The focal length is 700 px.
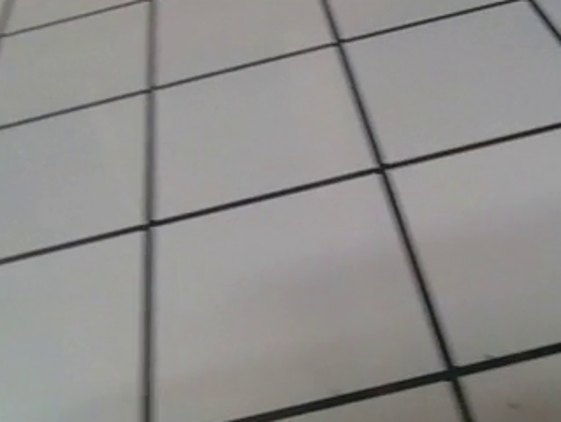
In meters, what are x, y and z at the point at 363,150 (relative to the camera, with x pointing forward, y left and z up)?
(0.298, -0.036, 0.026)

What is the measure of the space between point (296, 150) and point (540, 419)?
15.6 cm

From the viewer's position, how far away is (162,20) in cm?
41.4

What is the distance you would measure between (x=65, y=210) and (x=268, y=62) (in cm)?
12.6

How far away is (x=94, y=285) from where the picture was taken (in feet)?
0.905

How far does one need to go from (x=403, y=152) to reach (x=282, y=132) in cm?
5.8

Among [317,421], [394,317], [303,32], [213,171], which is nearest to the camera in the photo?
[317,421]

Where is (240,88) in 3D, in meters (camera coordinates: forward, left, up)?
(0.349, 0.020, 0.060)

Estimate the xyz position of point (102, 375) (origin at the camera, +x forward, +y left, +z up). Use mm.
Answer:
(245, 62, -58)

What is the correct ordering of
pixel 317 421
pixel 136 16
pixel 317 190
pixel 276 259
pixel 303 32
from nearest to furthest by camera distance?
pixel 317 421 < pixel 276 259 < pixel 317 190 < pixel 303 32 < pixel 136 16

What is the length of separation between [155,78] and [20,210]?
0.334ft

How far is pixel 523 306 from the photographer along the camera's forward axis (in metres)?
0.226

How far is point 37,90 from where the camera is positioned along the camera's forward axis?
38.9 cm

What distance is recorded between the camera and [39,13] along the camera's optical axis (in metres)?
0.455

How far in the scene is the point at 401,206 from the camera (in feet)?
0.885

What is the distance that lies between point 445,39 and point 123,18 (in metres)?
0.197

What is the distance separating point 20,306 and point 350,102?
167 mm

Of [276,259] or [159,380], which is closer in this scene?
[159,380]

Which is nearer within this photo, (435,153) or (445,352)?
(445,352)

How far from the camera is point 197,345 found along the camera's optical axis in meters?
0.245

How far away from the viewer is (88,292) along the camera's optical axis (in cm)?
27.4

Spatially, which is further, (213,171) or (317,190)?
(213,171)

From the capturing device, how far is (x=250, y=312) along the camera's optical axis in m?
0.250
